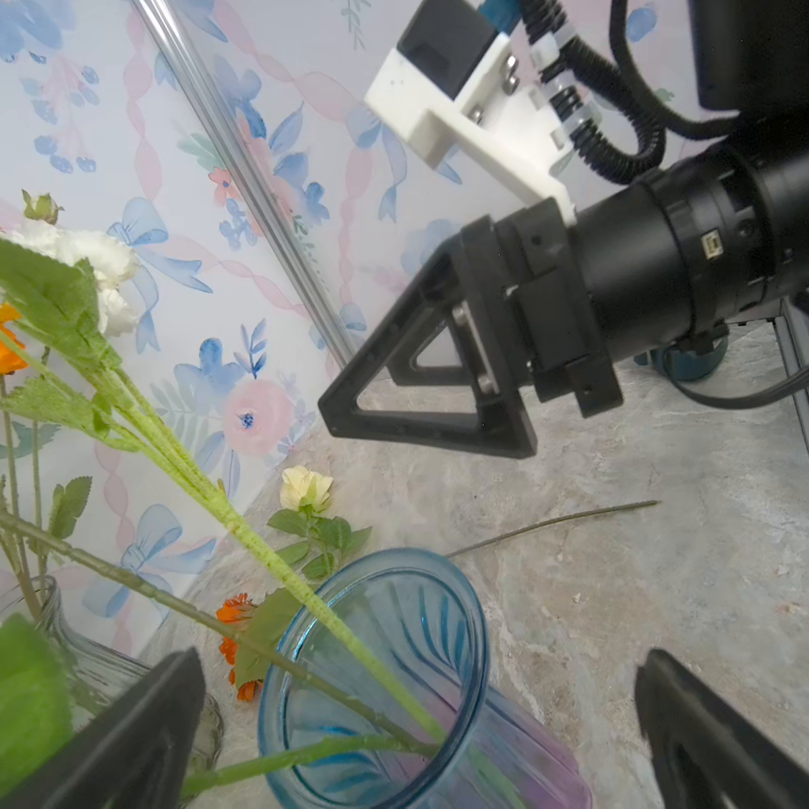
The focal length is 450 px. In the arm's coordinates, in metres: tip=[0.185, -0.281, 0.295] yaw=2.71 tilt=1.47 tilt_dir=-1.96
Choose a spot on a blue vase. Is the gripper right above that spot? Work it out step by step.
Blue vase: pixel (403, 596)
Going straight down, the gripper lands: below the image
Offset right in the image ≈ -0.045 m
Offset up in the image ≈ 0.084 m
Image right, in the arm's axes = (cos(yaw), sin(yaw)) = (cos(2.71), sin(2.71)) = (-0.908, 0.418)
Image up, in the arm's axes = (-sin(yaw), cos(yaw)) = (-0.418, -0.908)
Move = offset right × image right + offset up × image up = -0.045 × (-0.908, 0.418) + 0.084 × (-0.418, -0.908) = (0.006, -0.095) m
New position = tip + move = (0.185, -0.281) + (0.006, -0.095) = (0.191, -0.376) m
Distance to move = √(0.006² + (-0.095)²) = 0.095 m
Lined up (within 0.02 m)? 0.095 ≥ 0.02, so no
